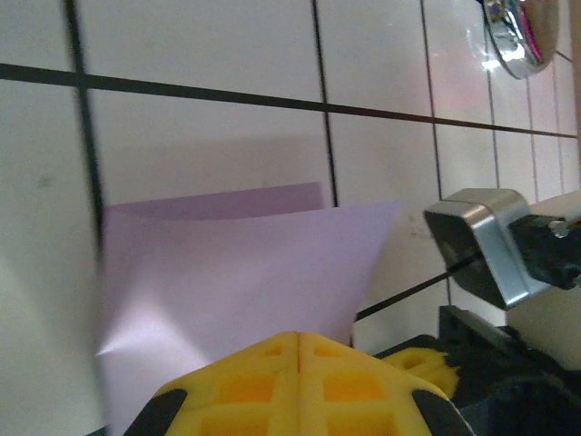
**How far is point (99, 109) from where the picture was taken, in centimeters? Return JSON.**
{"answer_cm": 10.4}

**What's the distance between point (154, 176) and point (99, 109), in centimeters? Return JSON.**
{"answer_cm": 2.4}

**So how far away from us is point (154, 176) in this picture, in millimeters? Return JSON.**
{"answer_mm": 113}

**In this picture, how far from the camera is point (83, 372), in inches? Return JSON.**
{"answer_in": 3.9}

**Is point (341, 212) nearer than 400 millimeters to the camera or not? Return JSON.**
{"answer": true}

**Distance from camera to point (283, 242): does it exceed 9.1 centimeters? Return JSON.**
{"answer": true}

